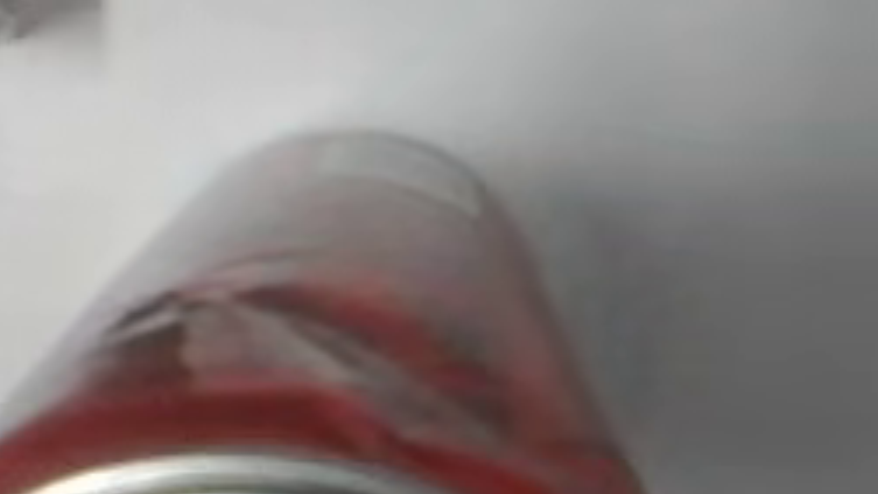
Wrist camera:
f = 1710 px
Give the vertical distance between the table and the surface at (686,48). 0.0 cm
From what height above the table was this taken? 22.9 cm
